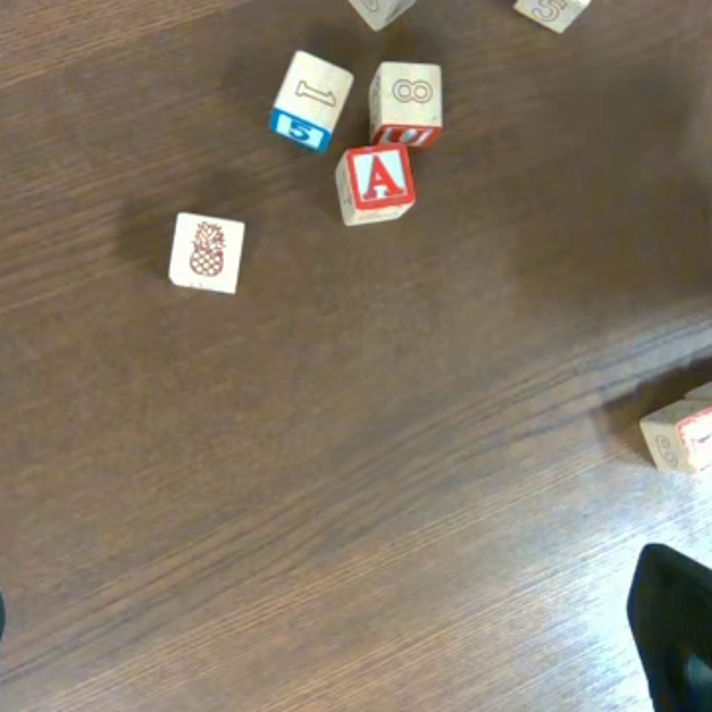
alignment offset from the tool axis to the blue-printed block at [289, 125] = Left 1.5 cm / up 3.6 cm.
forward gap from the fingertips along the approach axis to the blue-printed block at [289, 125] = 25.7 cm.
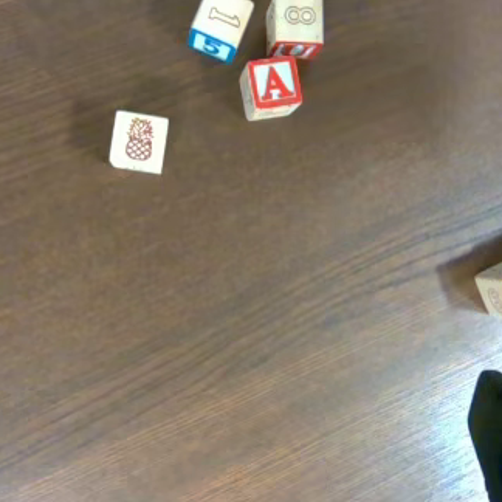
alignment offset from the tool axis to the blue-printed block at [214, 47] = Left 0.8 cm / up 3.3 cm.
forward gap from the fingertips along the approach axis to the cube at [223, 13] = 25.4 cm.
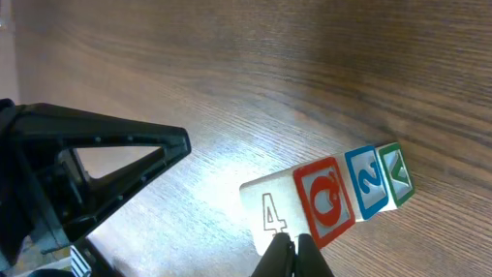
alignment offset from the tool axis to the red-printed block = Right 1.0 cm / up 0.6 cm.
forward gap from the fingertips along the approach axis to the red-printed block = 2.6 cm.
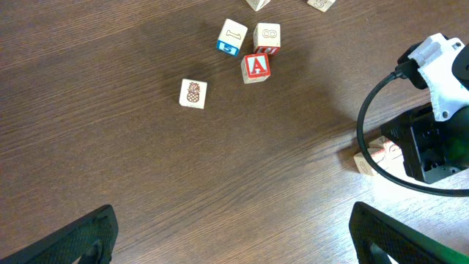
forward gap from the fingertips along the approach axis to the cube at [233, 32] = 25.4 cm.
